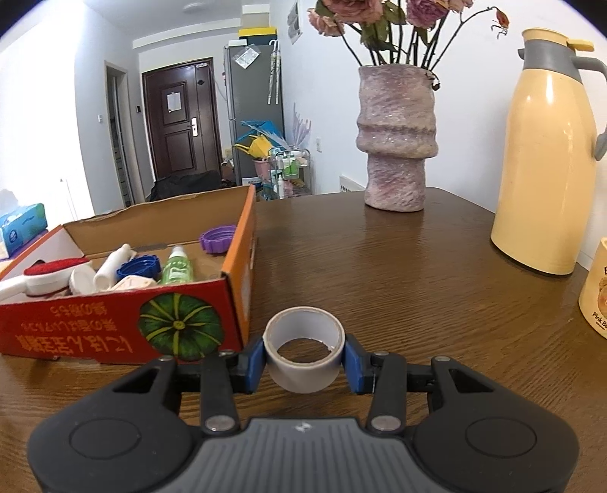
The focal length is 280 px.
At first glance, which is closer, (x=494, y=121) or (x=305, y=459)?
(x=305, y=459)

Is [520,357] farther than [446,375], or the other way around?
[520,357]

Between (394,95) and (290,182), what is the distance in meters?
1.63

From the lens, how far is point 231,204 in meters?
0.35

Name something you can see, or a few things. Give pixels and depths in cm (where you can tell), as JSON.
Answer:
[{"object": "cream tin", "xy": [598, 292]}, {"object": "vase", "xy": [397, 140], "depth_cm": 36.9}, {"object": "yellow thermos", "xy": [546, 159]}]

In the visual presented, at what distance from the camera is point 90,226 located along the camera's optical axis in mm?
336

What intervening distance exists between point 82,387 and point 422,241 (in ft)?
1.31

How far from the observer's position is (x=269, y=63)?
225.4 cm

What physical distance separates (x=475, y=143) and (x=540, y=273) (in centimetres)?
41.0

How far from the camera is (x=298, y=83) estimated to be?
5.972 ft

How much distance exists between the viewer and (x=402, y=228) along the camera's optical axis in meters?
0.38

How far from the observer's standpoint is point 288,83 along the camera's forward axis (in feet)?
6.92

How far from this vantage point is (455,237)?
352 millimetres

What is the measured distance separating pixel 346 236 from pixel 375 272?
95mm

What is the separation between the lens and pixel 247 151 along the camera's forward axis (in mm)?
2513

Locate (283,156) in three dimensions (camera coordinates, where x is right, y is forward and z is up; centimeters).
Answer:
(-14.3, 181.9, 80.8)

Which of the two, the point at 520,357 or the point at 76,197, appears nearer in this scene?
the point at 520,357

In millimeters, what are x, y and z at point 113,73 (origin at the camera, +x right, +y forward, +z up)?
(-2450, 2284, 2567)
